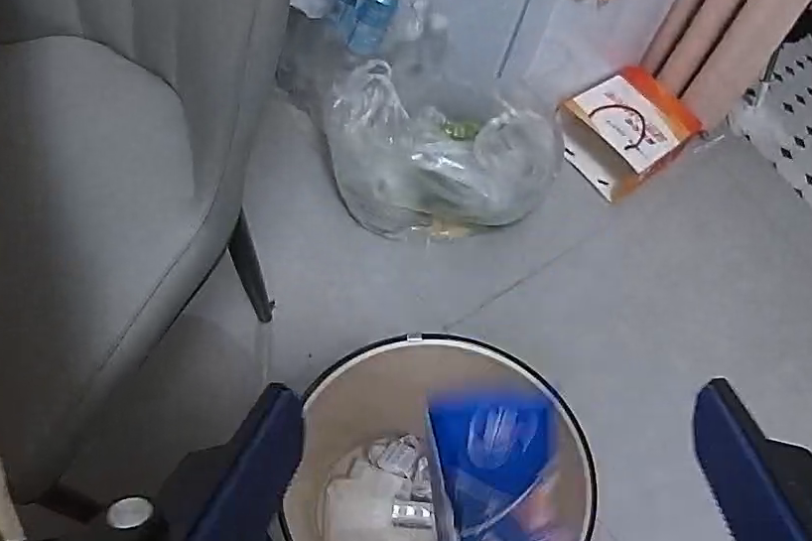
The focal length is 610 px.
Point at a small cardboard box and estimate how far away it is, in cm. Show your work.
Position in the image: (624, 129)
Edges: (585, 91), (661, 168)
Apparent span = √((661 - 585)² + (168 - 91)²) = 108 px
Real span ≈ 21.6 cm
Depth = focal length × real span / apparent span = 610 × 21.6 / 108 = 122.0 cm
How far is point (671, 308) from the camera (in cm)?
110.9
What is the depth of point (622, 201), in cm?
122.2
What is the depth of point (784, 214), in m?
1.36
